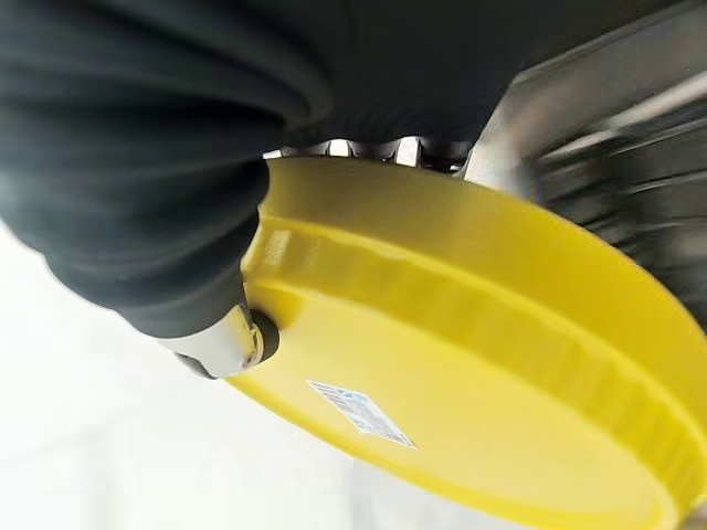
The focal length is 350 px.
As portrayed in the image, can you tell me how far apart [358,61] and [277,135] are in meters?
0.019

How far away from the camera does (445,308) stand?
0.084m

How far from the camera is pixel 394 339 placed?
12.6 centimetres

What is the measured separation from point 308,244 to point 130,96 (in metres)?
0.056

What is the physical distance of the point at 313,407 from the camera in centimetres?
23.7

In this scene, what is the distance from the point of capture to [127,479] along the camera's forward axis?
18.76 inches

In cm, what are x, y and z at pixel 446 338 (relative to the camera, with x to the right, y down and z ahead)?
(2.7, 1.3, 8.3)

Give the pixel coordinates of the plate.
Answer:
[474,363]

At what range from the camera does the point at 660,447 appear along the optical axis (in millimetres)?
87

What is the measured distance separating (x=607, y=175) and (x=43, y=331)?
0.648 meters

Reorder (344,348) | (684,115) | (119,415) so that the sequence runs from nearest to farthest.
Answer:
(344,348) → (684,115) → (119,415)

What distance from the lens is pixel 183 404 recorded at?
19.05 inches

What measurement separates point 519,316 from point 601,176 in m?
0.253

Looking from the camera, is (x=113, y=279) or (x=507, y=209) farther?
(x=507, y=209)

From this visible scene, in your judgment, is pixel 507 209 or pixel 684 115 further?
pixel 684 115

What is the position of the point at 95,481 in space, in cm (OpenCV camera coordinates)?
(-32.4, 26.8, 47.3)

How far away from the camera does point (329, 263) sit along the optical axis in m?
0.090

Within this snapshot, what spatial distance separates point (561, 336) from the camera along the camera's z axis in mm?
82
